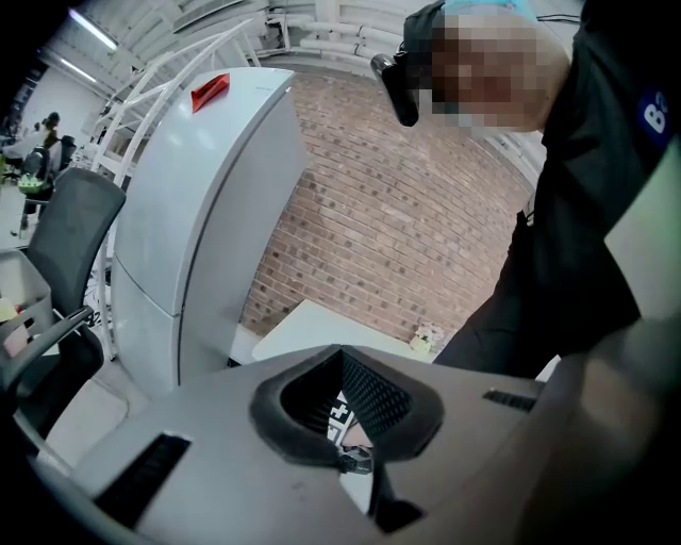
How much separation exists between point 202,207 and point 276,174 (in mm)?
365

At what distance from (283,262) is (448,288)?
107.9cm

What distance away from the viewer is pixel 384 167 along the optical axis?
89.2cm

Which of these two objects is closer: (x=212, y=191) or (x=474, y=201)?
(x=212, y=191)

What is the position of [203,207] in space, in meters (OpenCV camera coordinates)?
(-0.371, -0.172, 0.341)

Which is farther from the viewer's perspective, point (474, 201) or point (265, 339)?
point (474, 201)

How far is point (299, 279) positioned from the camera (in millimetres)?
949

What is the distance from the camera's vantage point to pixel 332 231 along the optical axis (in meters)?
0.925

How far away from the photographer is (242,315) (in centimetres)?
97.6

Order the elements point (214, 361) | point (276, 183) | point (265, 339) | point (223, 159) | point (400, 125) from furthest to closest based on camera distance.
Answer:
point (400, 125)
point (214, 361)
point (276, 183)
point (265, 339)
point (223, 159)

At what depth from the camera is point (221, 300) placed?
2.058ft

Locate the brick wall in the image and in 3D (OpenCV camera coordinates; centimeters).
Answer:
(403, 234), at (38.2, -21.7, 92.5)

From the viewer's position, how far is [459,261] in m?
0.938

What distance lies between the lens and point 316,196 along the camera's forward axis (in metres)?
0.909

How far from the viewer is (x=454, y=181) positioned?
897 millimetres

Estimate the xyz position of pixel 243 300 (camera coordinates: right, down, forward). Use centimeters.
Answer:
(-57.7, 18.0, 85.7)

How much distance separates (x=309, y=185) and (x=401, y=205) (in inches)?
22.79

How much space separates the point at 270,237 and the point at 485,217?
59.34 inches
